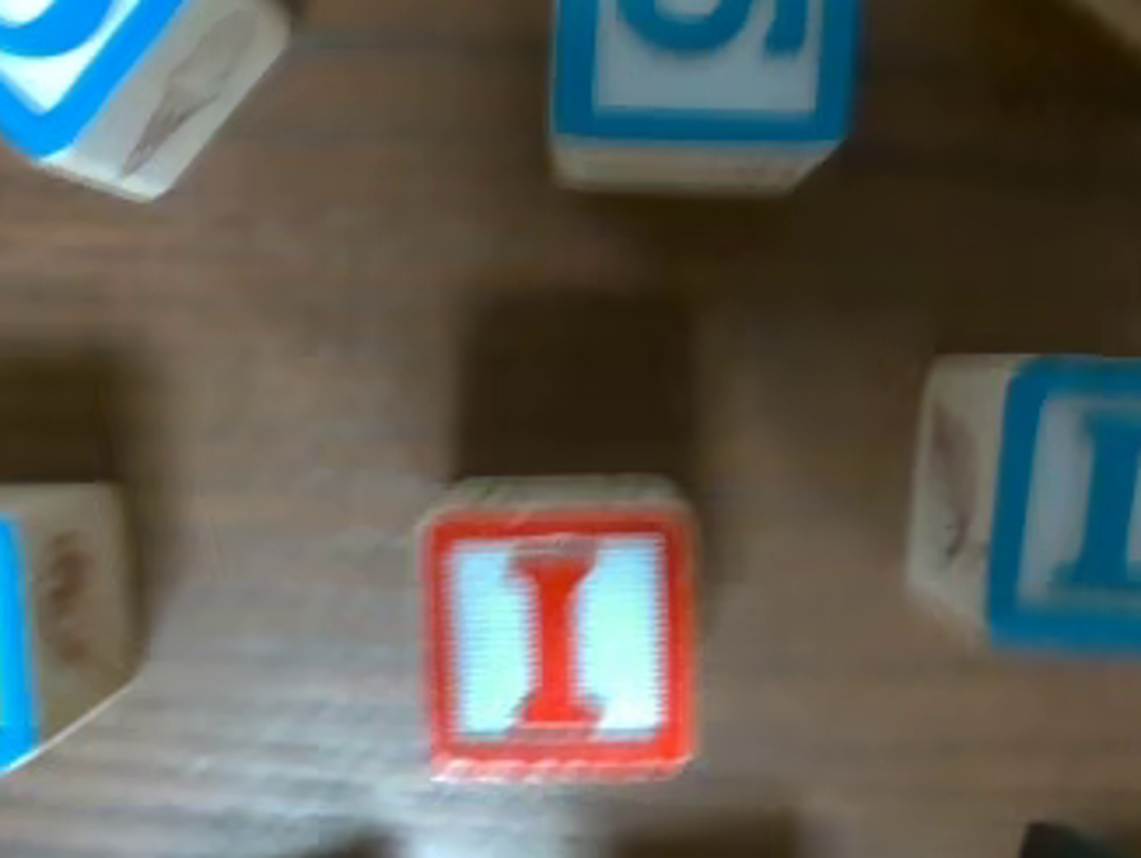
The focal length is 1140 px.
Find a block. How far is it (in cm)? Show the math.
Pixel: (1107, 467)
Edges: (1093, 654), (1109, 363)
Apparent size = sqrt((1109 - 1093)^2 + (654 - 363)^2) = 291 px
Real size: about 3.1 cm
Distance = focal length * real size / apparent size = 1140 * 3.1 / 291 = 12.1 cm
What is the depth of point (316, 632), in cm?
15.8
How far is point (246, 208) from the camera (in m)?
0.15
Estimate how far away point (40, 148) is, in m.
0.12
